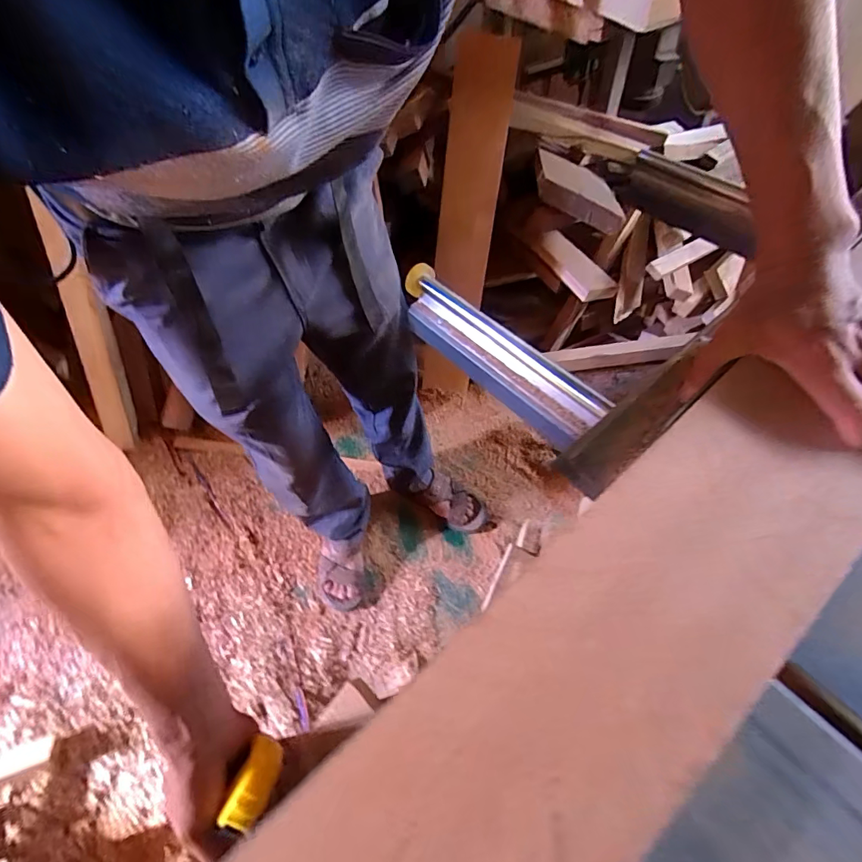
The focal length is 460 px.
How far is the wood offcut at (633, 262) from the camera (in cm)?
121.6
